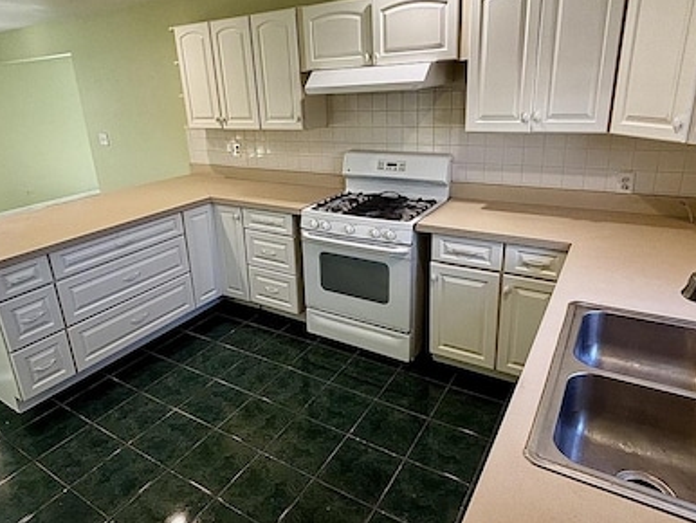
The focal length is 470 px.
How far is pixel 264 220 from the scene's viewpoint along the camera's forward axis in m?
3.01

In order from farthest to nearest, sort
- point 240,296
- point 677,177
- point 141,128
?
point 141,128
point 240,296
point 677,177

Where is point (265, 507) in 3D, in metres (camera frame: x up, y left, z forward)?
(-0.98, 0.33, 1.91)

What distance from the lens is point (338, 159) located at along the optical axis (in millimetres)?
3157

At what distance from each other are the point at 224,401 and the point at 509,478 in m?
1.90

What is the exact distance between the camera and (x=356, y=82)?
8.04ft

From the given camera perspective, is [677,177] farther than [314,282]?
No

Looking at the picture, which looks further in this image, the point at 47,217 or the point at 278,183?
the point at 278,183

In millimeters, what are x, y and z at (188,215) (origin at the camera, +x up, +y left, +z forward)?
(319, 1083, 3087)

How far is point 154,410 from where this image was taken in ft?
8.11

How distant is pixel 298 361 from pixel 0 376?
1.59 m

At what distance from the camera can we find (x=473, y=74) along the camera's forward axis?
2.28 m

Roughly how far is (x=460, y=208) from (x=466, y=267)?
0.40 m

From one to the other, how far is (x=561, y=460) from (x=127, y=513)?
1.72 meters

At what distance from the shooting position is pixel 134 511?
1.90m

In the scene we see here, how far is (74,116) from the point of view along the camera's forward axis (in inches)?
246

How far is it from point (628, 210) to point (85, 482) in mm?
2866

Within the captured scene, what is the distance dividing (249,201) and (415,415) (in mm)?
1630

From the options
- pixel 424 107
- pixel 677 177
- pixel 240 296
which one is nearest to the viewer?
pixel 677 177

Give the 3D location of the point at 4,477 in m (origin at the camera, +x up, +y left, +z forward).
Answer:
(-0.96, 1.54, 2.06)

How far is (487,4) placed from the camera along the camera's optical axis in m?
2.15

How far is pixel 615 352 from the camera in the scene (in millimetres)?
1535

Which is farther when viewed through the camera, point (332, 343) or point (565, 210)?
point (332, 343)
